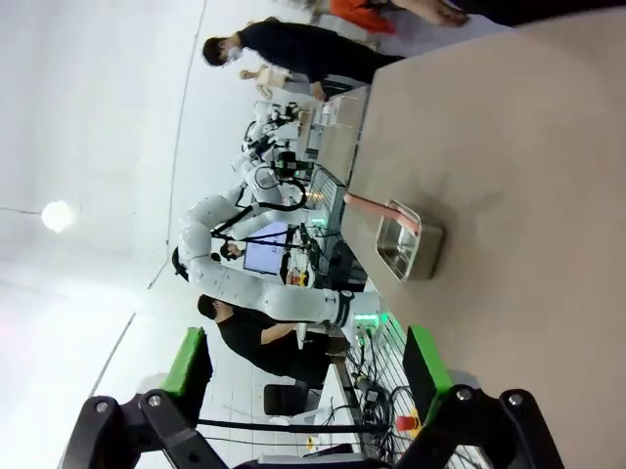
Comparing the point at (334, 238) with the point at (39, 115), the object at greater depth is the point at (39, 115).
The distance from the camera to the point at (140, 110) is 3.7 meters.
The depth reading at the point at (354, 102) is 2.0 meters.
